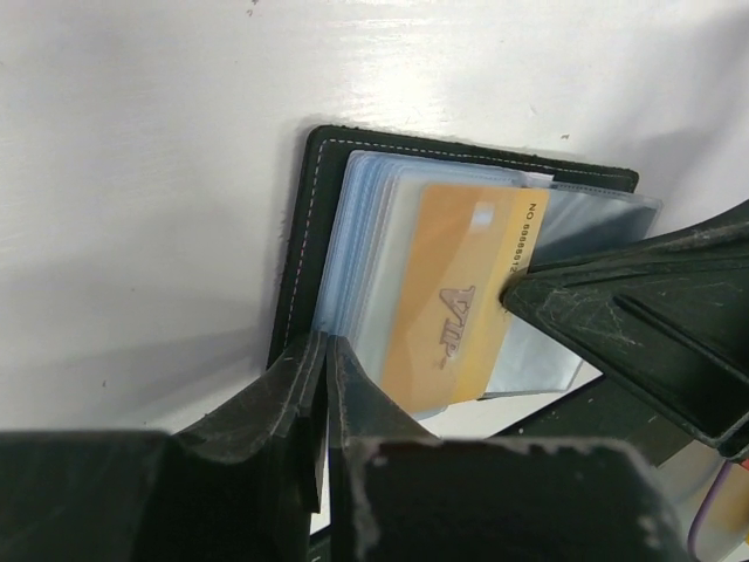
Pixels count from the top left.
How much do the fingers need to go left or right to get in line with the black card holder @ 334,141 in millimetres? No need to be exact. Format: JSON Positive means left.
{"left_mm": -2}
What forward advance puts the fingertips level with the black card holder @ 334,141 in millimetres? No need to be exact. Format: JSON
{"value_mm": 34}
